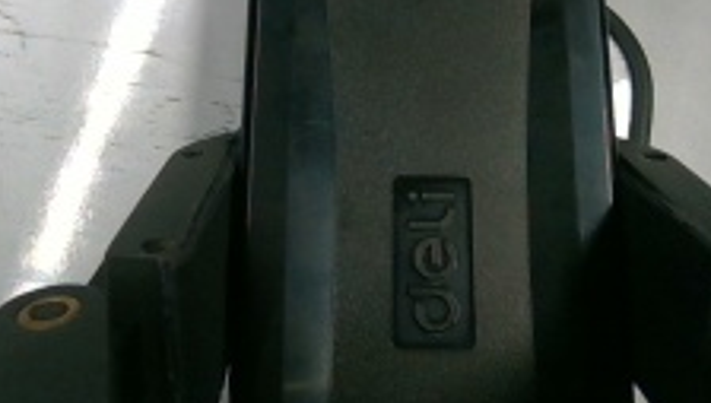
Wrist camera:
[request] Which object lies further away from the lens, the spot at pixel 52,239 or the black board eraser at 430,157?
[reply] the spot at pixel 52,239
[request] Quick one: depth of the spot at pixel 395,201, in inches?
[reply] 3 in
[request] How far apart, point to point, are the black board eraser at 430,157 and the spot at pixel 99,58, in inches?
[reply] 3 in
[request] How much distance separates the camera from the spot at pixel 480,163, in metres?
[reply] 0.08 m
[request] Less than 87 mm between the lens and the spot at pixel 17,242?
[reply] nope
